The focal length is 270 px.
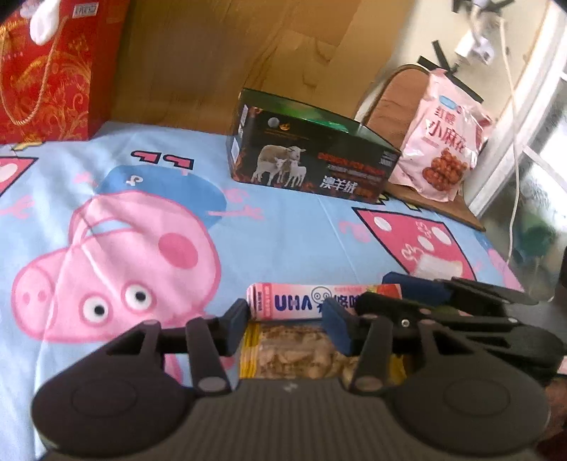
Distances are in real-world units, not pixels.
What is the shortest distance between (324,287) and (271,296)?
0.035 metres

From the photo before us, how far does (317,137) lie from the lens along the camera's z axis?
0.864ft

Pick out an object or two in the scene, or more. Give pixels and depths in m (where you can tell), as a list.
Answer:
- pink snack bag (443, 142): 0.383 m
- wooden headboard (248, 46): 0.307 m
- pink UHA candy box (294, 302): 0.156 m
- red gift bag (46, 78)

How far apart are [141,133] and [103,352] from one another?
32.3 cm

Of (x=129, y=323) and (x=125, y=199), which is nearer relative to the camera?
(x=129, y=323)

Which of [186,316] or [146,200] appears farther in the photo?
[146,200]

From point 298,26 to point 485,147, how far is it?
22.30 inches

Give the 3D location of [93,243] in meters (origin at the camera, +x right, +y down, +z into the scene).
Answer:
(-0.144, 0.000, 0.154)

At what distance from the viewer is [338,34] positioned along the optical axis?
30.7 centimetres

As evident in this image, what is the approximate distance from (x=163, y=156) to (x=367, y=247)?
250 millimetres

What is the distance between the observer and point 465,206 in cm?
55.5

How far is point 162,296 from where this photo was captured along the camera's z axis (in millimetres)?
152

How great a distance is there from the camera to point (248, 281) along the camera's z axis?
0.613 ft

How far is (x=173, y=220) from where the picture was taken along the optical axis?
0.663ft

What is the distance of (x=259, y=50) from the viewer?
31.6cm

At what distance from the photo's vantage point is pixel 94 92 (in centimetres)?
21.7

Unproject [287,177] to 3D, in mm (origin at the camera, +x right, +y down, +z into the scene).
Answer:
(-2, -74, 289)

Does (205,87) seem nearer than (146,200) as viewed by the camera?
No
